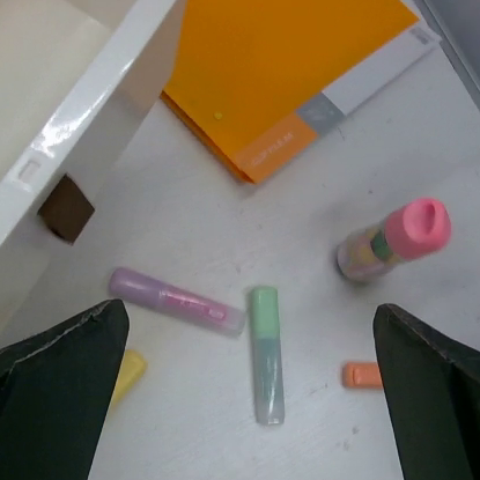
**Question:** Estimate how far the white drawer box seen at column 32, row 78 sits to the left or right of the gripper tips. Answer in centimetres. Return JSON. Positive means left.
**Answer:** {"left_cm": 11.9}

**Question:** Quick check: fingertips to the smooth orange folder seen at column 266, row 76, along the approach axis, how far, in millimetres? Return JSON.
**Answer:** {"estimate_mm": 345}

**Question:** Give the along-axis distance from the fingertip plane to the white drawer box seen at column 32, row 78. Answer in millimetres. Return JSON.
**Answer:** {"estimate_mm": 144}

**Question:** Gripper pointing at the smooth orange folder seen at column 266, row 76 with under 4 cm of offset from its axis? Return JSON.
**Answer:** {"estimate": false}

